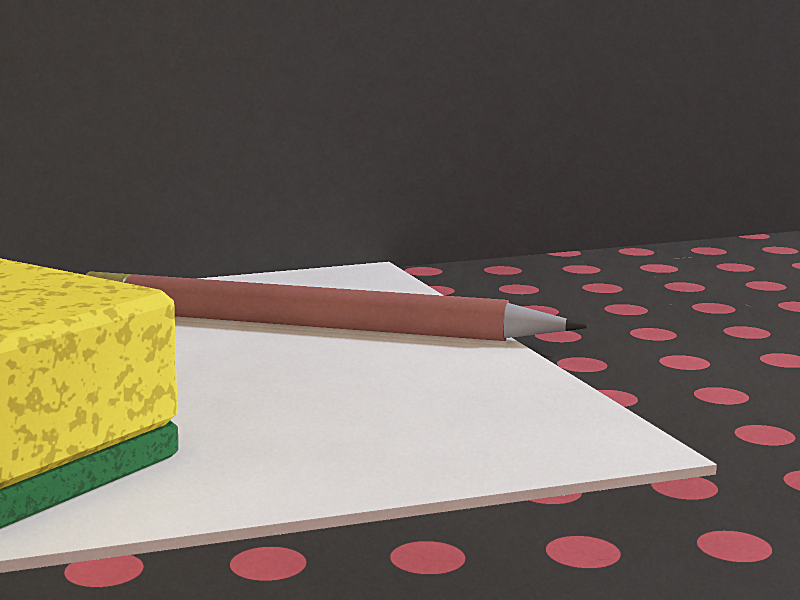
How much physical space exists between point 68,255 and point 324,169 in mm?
77

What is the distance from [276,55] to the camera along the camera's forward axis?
14.24 inches

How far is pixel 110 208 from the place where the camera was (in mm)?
352

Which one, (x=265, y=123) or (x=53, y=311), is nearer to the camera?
(x=53, y=311)

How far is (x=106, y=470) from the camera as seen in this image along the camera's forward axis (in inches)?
8.55

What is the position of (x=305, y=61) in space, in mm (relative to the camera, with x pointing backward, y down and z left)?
(-366, -68, 27)

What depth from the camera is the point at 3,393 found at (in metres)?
0.196

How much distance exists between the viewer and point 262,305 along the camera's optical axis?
12.42 inches

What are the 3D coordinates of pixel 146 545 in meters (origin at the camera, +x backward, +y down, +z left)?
(-0.198, 0.038, 0.039)

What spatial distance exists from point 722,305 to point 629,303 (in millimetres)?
25

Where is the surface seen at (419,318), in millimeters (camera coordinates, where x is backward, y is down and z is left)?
(-307, 4, -5)

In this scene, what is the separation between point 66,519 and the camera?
0.673 ft

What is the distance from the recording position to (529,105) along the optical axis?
0.400 m

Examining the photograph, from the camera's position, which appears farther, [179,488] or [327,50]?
[327,50]

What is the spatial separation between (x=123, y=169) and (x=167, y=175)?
0.041ft

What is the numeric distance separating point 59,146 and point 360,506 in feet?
0.565

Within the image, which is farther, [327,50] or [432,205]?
[432,205]

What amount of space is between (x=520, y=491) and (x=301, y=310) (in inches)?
4.28

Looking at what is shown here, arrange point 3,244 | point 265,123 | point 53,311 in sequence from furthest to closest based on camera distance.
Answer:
point 265,123 > point 3,244 > point 53,311

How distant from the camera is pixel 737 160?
439 mm

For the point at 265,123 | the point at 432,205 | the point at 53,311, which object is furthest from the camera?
the point at 432,205

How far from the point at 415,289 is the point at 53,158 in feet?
0.339

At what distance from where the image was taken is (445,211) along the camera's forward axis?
39.6cm
